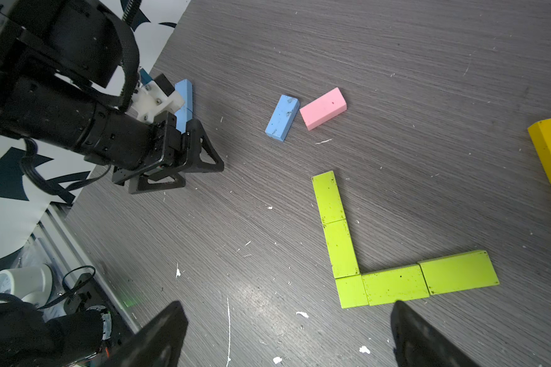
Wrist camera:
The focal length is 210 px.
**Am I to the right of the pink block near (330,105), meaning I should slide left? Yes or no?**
no

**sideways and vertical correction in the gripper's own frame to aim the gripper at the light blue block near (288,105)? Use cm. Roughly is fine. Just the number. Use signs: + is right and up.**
[-1, 5]

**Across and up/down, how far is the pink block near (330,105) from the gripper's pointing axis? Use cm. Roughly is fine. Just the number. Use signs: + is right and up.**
[5, 5]

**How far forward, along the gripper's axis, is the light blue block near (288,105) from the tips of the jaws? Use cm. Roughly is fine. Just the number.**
27

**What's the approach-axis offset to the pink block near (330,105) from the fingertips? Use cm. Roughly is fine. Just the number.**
25

